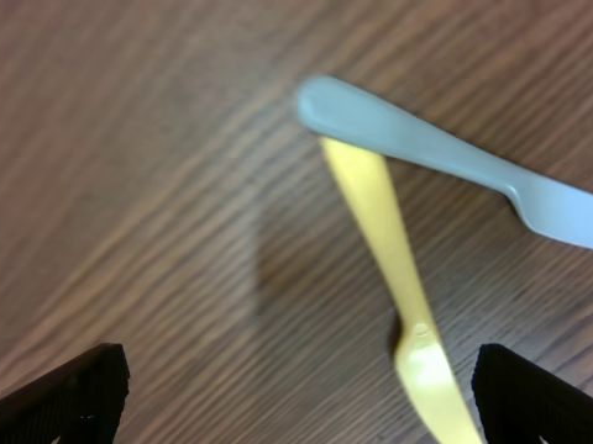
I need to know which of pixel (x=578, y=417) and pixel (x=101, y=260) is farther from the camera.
pixel (x=101, y=260)
